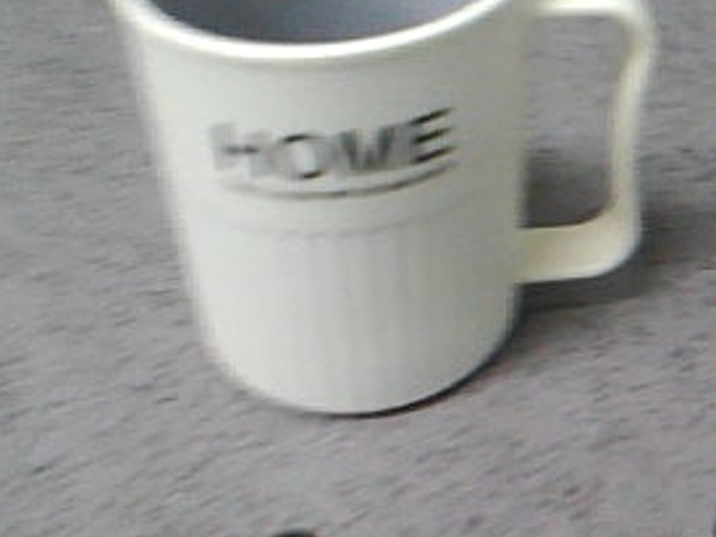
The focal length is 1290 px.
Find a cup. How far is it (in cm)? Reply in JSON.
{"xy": [323, 22], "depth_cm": 30.8}
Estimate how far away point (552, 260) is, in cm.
31.5
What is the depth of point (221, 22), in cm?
28.8
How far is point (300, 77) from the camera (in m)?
0.23
